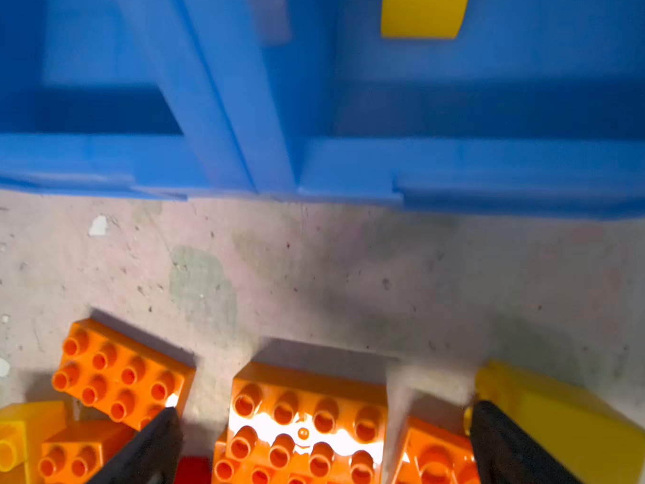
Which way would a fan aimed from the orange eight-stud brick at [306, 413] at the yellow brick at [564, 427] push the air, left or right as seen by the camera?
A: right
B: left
A
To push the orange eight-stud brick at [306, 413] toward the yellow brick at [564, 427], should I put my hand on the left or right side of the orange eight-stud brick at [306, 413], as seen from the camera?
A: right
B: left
B
